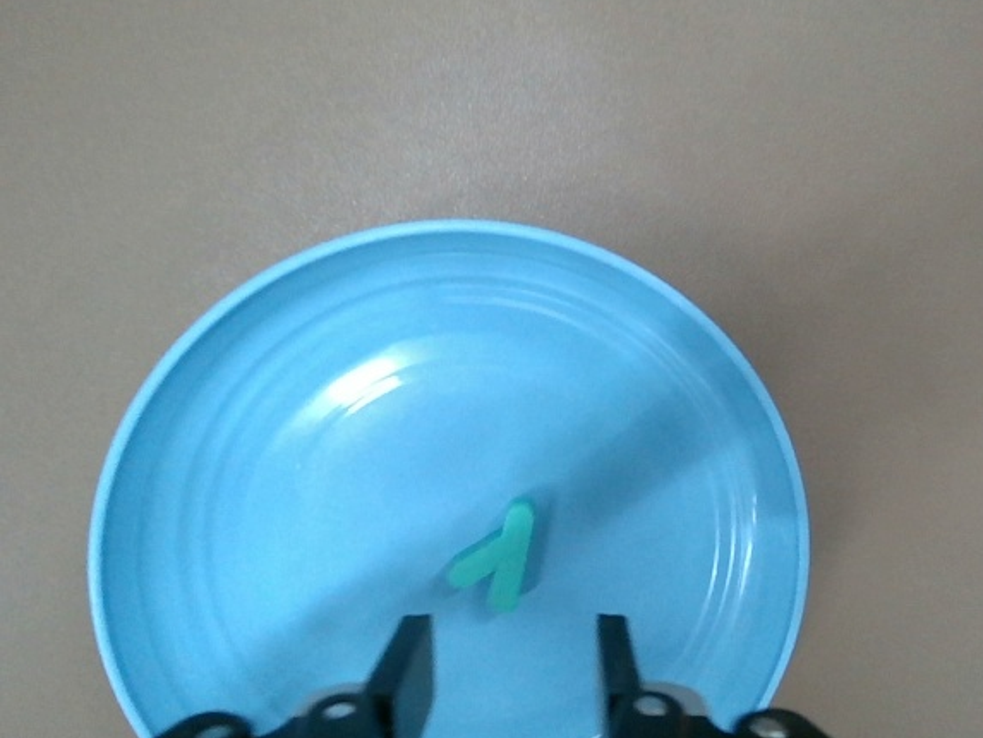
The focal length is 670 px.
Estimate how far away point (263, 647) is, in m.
0.198
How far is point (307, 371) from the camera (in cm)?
18.8
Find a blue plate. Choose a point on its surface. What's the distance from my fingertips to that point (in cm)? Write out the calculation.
Where the fingertips would meet: pixel (512, 651), depth ≈ 16.4 cm
Blue plate: pixel (258, 428), depth ≈ 18.8 cm
Ahead = object depth − fingertip depth = 18.8 − 16.4 = 2.4 cm
Right of the fingertips ≈ -7.4 cm
Down from the fingertips ≈ -5.4 cm
Distance = √(ahead² + right² + down²) = √(2.4² + (-7.4)² + (-5.4)²) = 9.5 cm
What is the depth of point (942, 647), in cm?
23.4
